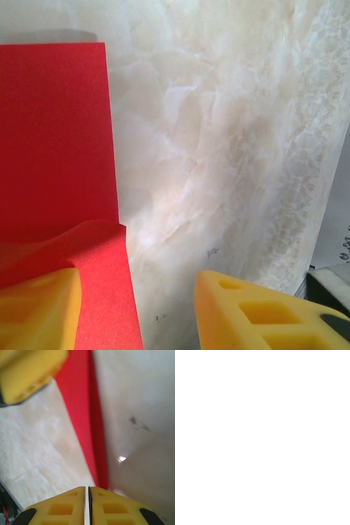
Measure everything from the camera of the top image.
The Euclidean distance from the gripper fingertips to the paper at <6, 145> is 5.8 cm.
